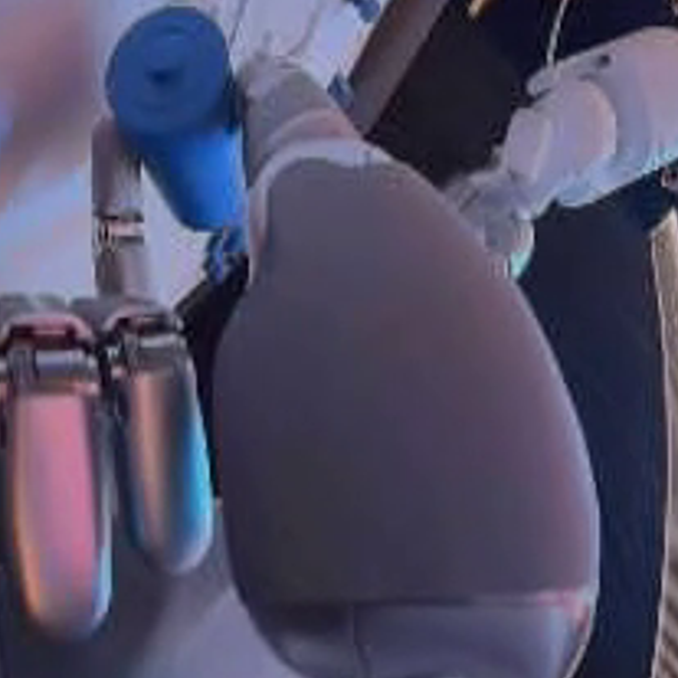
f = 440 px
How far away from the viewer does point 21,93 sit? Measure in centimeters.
approx. 8.7cm
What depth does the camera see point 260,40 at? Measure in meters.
approx. 0.161m
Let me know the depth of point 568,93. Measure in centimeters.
approx. 37.6cm
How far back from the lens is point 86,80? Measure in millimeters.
approx. 107mm
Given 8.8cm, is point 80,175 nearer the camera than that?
no
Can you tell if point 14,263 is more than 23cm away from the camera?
no
